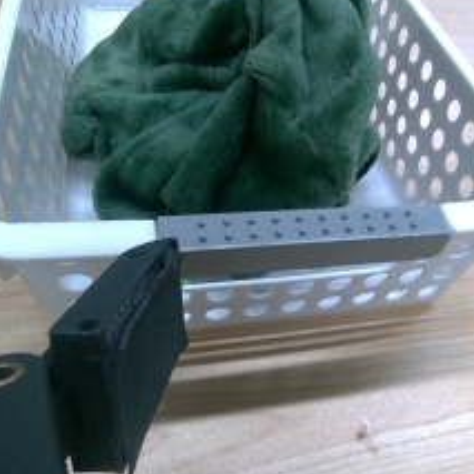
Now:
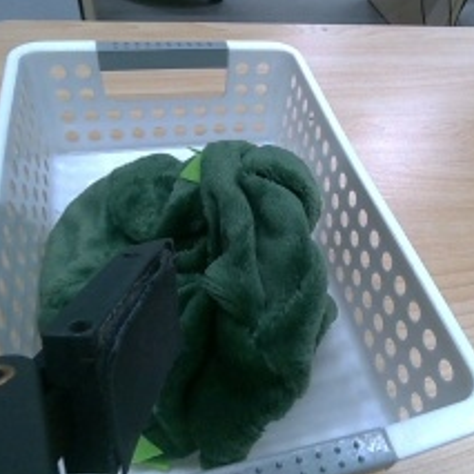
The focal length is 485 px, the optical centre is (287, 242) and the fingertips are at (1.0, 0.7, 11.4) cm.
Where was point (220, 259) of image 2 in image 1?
[263, 41]
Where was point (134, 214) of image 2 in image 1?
[169, 30]
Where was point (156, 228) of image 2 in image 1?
[193, 38]
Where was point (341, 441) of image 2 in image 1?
[391, 210]
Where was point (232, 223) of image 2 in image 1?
[278, 9]
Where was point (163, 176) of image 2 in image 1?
[201, 0]
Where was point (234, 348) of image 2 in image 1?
[275, 129]
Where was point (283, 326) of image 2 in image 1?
[329, 109]
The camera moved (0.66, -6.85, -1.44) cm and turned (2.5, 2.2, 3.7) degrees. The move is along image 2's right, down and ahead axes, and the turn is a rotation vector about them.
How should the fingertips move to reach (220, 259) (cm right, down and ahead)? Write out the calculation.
In image 1: (263, 41)
Lens distortion: small
Corrected for the turn = (263, 41) rotated by (-2.5, -2.2, -3.7) degrees = (233, 67)
Parallax in y = 67 - 259 = -192 px
Pixels from centre = 67 - 242 = -175 px
Depth = (focal length * move down - pixels from centre * move ahead) / parallax = (485 * (-6.85) - (-175) * (-1.44)) / (-192) = (-3322.25 - 252) / (-192) = -3574.25 / (-192) = 18.6 cm
Right of the camera = (x - centre x) * depth / focal length = (220 - 287) * 18.6 / 485 = -2.6 cm
Down from the camera = (y - centre y) * depth / focal length = (259 - 242) * 18.6 / 485 = 0.7 cm
Offset = (right, down, depth) - fingertips = (-2.6, 0.7, 18.6) - (1.0, 0.7, 11.4) = (-3.6, 0.0, 7.2) cm
If I closed now, would that point be between the fingertips? no
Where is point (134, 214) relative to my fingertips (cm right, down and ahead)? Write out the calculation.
In image 1: (169, 30)
Lens distortion: small
Corrected for the turn = (169, 30) rotated by (-2.5, -2.2, -3.7) degrees = (139, 61)
Parallax in y = 61 - 214 = -153 px
Pixels from centre = 61 - 242 = -181 px
Depth = (focal length * move down - pixels from centre * move ahead) / parallax = (485 * (-6.85) - (-181) * (-1.44)) / (-153) = (-3322.25 - 260.64) / (-153) = -3582.89 / (-153) = 23.4 cm
Right of the camera = (x - centre x) * depth / focal length = (134 - 287) * 23.4 / 485 = -7.4 cm
Down from the camera = (y - centre y) * depth / focal length = (214 - 242) * 23.4 / 485 = -1.4 cm
Offset = (right, down, depth) - fingertips = (-7.4, -1.4, 23.4) - (1.0, 0.7, 11.4) = (-8.4, -2.1, 12.0) cm
If I closed now, would that point be between the fingertips? no
